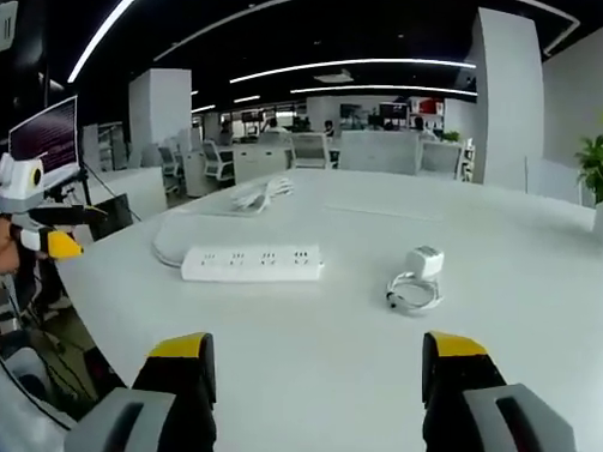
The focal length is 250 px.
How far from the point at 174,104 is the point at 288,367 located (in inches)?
212.43

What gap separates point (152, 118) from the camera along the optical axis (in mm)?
3871

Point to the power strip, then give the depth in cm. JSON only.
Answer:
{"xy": [251, 263], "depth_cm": 34.4}

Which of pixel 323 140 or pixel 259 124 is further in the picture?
pixel 259 124

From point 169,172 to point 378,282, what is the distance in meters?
4.622

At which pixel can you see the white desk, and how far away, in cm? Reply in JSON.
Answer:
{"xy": [329, 351], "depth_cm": 21.9}

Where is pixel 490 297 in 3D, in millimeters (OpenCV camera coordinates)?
(247, 95, 254)

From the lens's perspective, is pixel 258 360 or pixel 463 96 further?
pixel 463 96

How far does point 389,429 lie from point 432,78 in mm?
5867

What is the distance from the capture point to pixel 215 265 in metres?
0.342

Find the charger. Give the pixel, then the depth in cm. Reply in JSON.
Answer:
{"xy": [421, 263], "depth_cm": 30.4}

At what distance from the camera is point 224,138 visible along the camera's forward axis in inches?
195.59

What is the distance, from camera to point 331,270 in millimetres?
361

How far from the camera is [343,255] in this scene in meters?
0.398

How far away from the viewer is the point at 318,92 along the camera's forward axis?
4967 millimetres

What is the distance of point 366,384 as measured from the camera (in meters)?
0.178

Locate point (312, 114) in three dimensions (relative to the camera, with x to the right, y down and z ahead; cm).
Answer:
(20.8, -242.3, 512.9)

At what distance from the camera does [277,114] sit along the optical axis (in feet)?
16.337

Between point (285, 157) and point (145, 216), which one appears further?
point (285, 157)

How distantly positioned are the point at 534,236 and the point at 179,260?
74.4 centimetres
